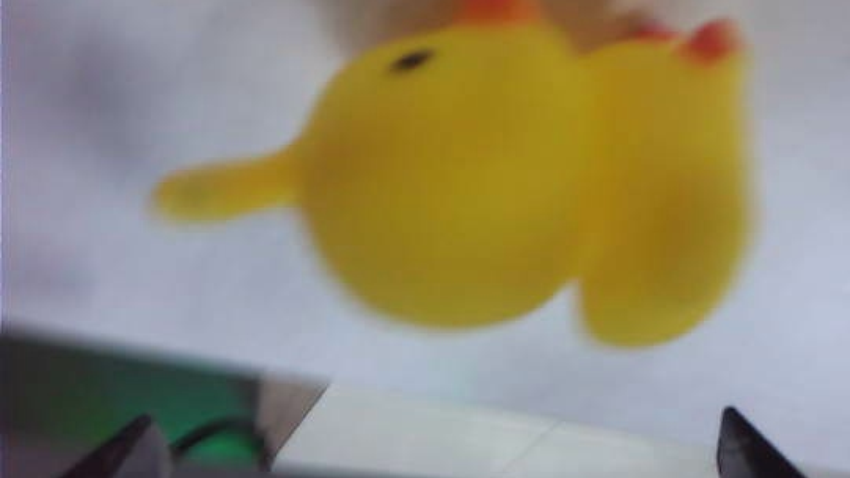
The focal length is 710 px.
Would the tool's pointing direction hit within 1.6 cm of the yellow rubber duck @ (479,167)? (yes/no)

no

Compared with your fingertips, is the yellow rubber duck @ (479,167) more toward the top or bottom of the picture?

top

